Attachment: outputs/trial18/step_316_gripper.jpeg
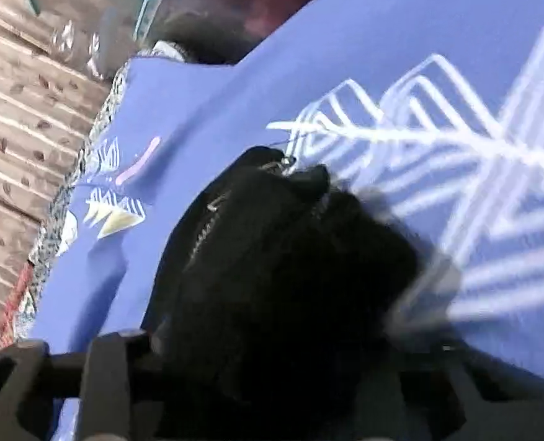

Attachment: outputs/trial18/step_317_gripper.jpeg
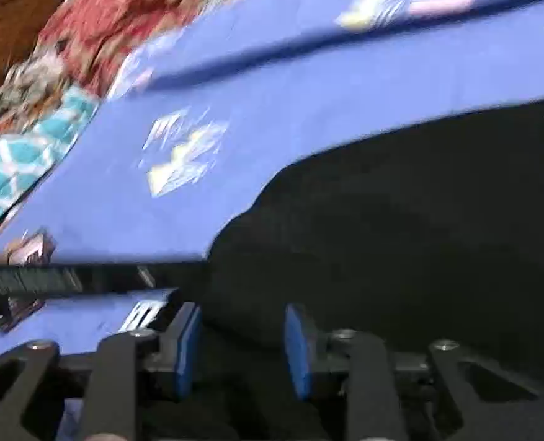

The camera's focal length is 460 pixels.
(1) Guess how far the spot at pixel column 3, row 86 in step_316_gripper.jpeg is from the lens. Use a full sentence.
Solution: From the lens, the spot at pixel column 3, row 86 in step_316_gripper.jpeg is about 1188mm away.
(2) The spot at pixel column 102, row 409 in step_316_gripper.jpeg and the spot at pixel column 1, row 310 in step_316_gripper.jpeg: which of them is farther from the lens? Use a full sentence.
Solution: When the spot at pixel column 102, row 409 in step_316_gripper.jpeg and the spot at pixel column 1, row 310 in step_316_gripper.jpeg are compared by camera distance, the farther is the spot at pixel column 1, row 310 in step_316_gripper.jpeg.
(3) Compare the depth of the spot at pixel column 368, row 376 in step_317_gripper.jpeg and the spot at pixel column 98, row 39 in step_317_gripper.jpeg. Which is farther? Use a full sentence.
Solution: Measured from the camera, the farther of the spot at pixel column 368, row 376 in step_317_gripper.jpeg and the spot at pixel column 98, row 39 in step_317_gripper.jpeg is the spot at pixel column 98, row 39 in step_317_gripper.jpeg.
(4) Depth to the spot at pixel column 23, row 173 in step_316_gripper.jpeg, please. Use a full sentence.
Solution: The estimated depth of the spot at pixel column 23, row 173 in step_316_gripper.jpeg from the camera is 1230mm.
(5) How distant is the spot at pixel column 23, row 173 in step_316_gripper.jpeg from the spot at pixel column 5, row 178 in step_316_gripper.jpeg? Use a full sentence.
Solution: The 3D distance between the spot at pixel column 5, row 178 in step_316_gripper.jpeg and the spot at pixel column 23, row 173 in step_316_gripper.jpeg comes to 63mm.
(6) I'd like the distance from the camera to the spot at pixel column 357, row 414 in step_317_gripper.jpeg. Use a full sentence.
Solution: The distance between the lens and the spot at pixel column 357, row 414 in step_317_gripper.jpeg is 66mm.
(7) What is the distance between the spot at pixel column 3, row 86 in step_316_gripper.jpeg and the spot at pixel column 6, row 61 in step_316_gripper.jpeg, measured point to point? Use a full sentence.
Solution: The 3D distance between the spot at pixel column 3, row 86 in step_316_gripper.jpeg and the spot at pixel column 6, row 61 in step_316_gripper.jpeg comes to 90mm.
